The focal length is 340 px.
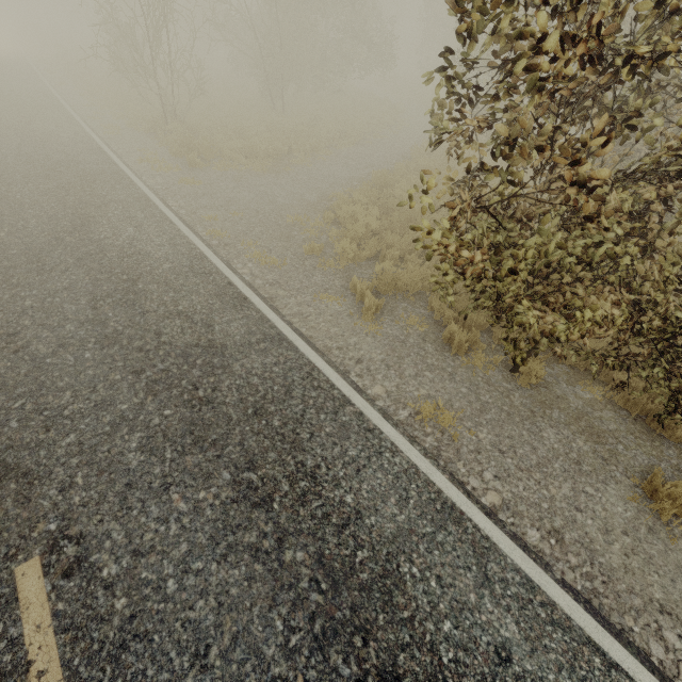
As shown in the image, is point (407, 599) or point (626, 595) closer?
point (407, 599)

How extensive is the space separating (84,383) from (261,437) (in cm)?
247

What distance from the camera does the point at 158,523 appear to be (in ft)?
10.8

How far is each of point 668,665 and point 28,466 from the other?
21.1ft

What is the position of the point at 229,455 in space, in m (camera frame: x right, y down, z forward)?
(-1.28, 1.31, 3.91)

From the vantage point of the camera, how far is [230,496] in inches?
141

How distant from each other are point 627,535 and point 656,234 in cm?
351

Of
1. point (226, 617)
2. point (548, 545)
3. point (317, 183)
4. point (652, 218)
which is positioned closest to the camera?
point (226, 617)

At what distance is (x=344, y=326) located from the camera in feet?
20.2

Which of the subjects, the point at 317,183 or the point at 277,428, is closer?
the point at 277,428

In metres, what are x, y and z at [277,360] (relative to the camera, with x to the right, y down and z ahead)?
(-0.96, 0.30, 5.14)

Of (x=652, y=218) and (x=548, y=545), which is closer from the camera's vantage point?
(x=652, y=218)

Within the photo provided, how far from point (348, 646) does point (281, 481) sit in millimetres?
1535

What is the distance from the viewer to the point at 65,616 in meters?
2.75

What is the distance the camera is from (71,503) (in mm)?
3363

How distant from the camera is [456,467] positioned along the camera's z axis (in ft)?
14.0

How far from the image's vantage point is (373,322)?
20.7 ft

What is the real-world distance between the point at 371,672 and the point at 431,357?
407 cm

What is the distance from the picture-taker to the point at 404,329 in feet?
20.5

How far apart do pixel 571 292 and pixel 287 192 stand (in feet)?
31.2

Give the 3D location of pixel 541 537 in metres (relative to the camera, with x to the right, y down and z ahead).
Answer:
(2.22, 2.17, 3.77)

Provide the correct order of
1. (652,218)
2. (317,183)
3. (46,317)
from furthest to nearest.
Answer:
(317,183) > (46,317) > (652,218)

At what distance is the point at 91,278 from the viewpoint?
6105 millimetres
